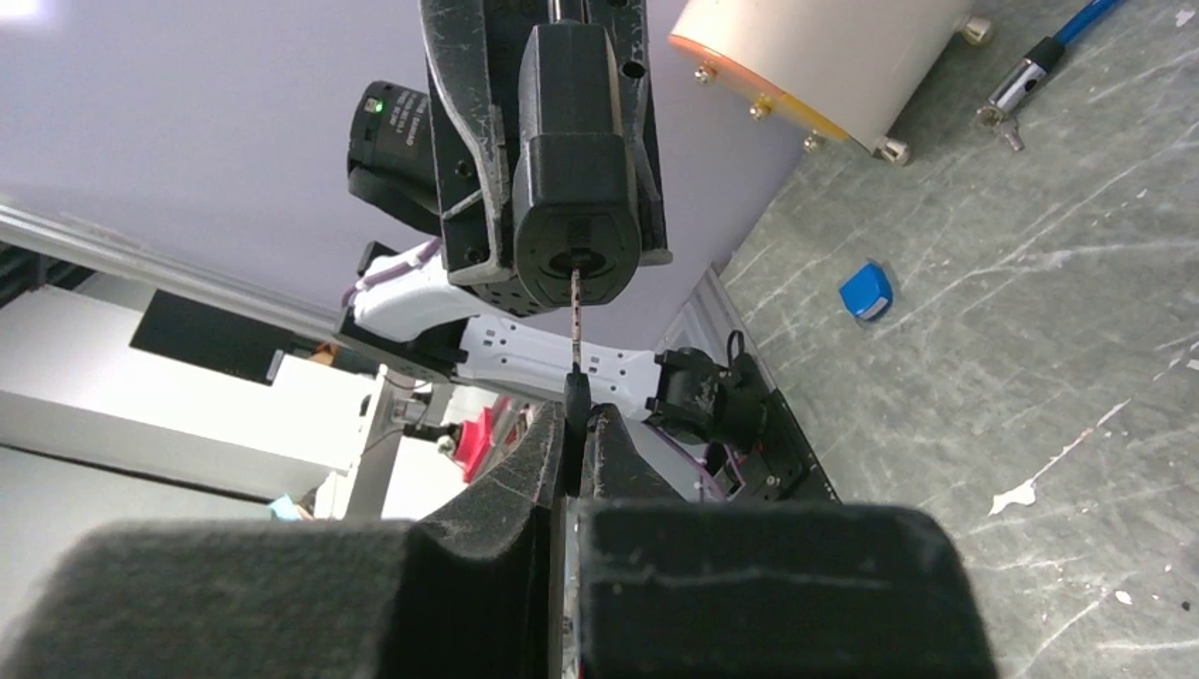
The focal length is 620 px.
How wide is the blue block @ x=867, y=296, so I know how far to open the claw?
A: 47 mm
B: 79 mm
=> A
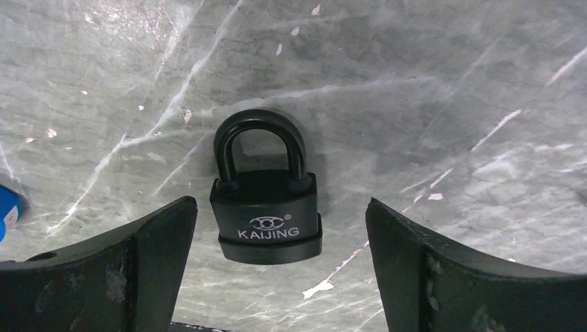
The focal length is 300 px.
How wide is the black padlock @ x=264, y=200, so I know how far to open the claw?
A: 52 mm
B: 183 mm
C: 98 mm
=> A
